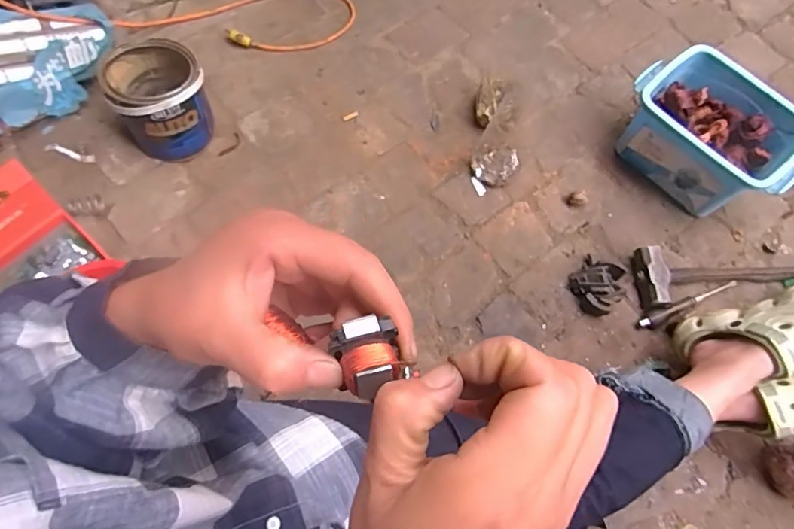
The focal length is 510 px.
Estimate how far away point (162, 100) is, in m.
0.862
